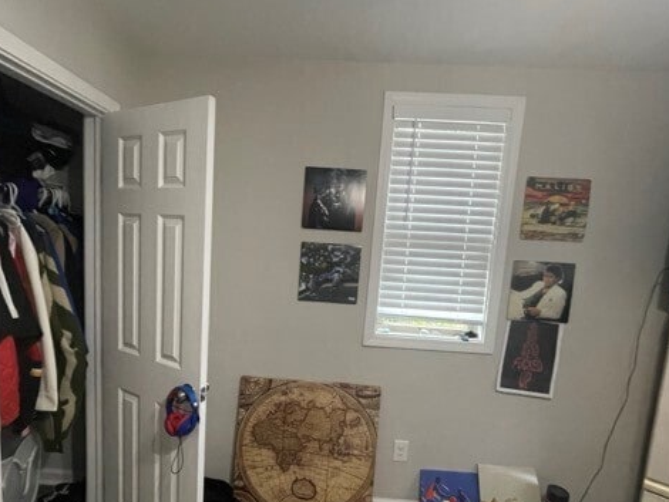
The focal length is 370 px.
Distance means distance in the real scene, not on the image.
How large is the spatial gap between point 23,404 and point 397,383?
1.61m

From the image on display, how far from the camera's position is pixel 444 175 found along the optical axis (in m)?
1.92

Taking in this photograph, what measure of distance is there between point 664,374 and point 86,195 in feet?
8.49

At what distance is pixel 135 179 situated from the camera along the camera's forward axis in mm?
1400

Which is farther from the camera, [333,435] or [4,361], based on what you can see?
[333,435]

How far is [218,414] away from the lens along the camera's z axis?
1.86 meters

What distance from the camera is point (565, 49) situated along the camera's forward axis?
5.66 ft

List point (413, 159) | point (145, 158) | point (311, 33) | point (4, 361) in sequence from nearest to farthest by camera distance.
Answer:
1. point (4, 361)
2. point (145, 158)
3. point (311, 33)
4. point (413, 159)

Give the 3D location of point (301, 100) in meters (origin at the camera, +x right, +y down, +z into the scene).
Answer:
(-0.18, -0.73, 1.86)

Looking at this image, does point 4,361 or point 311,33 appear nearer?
point 4,361

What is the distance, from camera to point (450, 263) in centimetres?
194

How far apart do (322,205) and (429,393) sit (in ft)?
3.68

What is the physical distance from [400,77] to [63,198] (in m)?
1.66

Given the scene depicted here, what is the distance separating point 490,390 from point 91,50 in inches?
92.9

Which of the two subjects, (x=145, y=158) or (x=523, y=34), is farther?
(x=523, y=34)

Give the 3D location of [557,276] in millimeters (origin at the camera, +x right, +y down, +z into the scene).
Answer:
(1074, 138, 1912)

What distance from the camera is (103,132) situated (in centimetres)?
150

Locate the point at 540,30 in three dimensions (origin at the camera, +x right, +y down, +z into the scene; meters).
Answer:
(0.78, -0.84, 1.59)

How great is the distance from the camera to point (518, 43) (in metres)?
1.69

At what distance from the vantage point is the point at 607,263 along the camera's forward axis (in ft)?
6.33

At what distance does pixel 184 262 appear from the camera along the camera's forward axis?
1281 mm

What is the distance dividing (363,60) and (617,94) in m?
1.18

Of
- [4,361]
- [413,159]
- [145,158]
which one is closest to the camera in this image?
[4,361]
